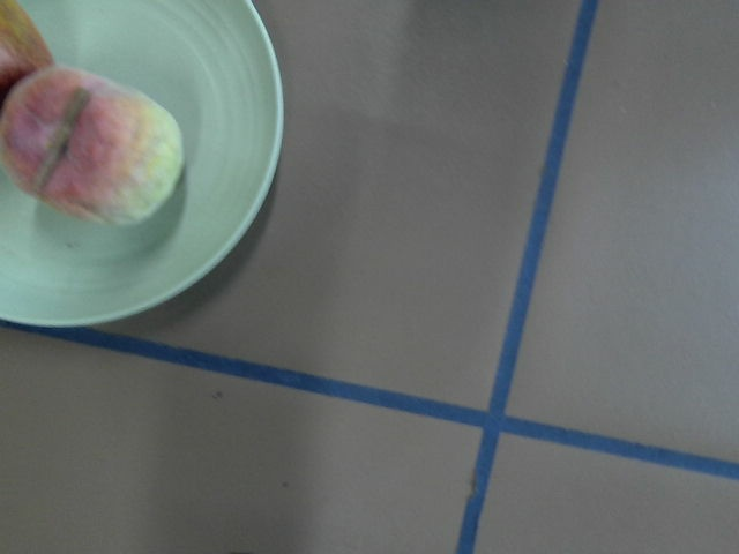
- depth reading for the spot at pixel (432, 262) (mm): 315
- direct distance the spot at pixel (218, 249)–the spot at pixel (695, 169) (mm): 284
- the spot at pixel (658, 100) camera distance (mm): 322
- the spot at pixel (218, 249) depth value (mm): 281
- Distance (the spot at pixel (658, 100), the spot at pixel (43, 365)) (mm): 395
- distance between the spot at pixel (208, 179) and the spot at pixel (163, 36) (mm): 87
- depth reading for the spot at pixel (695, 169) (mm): 322
